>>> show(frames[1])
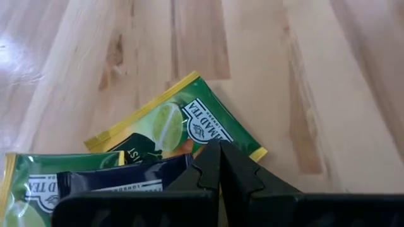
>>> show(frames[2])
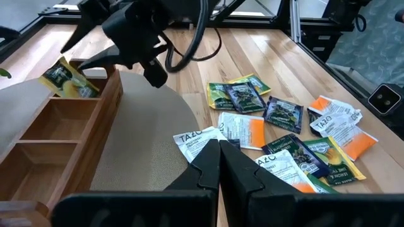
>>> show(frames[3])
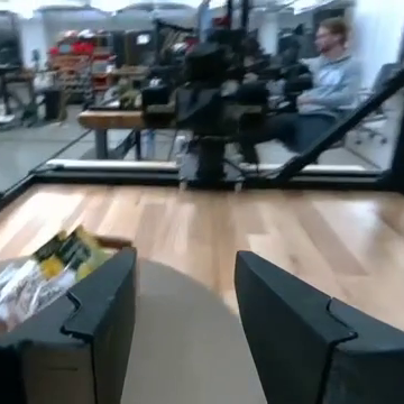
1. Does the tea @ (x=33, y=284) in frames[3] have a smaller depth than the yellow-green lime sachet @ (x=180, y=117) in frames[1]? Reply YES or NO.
NO
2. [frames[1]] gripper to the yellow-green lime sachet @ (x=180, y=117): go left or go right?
Left
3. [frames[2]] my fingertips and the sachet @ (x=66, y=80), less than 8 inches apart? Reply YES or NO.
NO
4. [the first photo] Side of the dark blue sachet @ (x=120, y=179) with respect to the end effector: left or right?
Left
